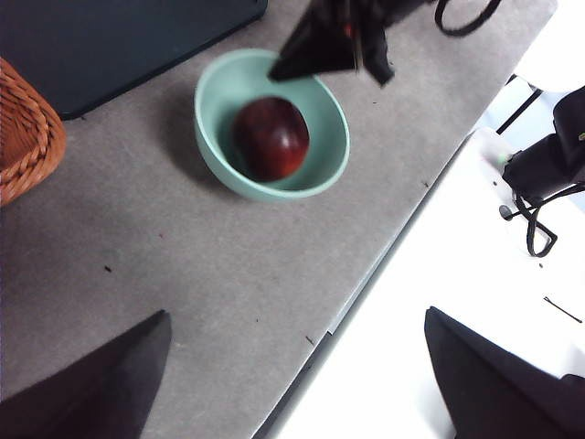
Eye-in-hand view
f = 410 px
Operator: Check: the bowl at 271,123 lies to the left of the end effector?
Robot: yes
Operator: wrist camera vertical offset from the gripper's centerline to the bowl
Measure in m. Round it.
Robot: 0.03 m up in the tool frame.
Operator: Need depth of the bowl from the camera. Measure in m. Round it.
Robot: Its depth is about 0.32 m.
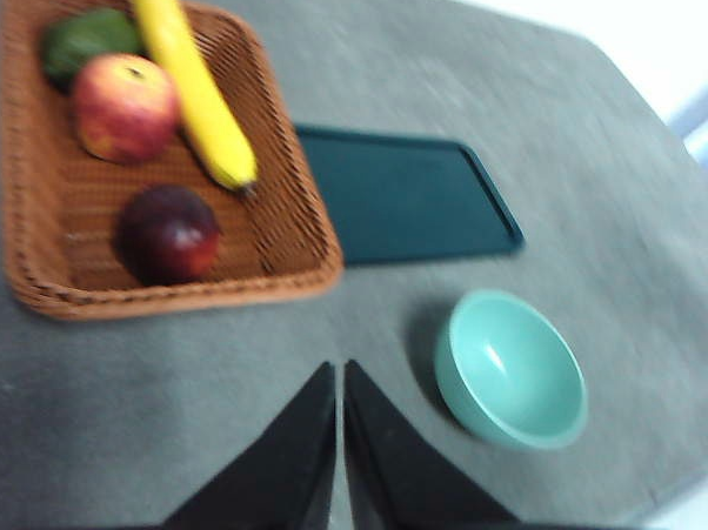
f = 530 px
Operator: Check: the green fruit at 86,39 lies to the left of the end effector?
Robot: yes
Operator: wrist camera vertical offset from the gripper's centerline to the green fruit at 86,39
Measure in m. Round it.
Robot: 0.08 m up in the tool frame.
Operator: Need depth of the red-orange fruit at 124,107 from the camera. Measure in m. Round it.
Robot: Its depth is about 0.35 m.
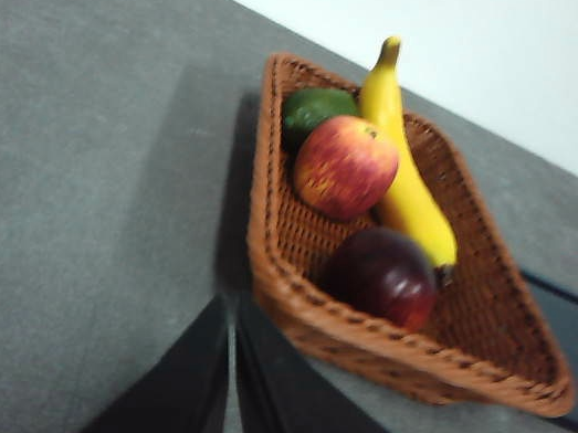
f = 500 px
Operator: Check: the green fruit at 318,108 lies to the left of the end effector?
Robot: no
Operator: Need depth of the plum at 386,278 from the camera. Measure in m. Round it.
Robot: Its depth is about 0.27 m.
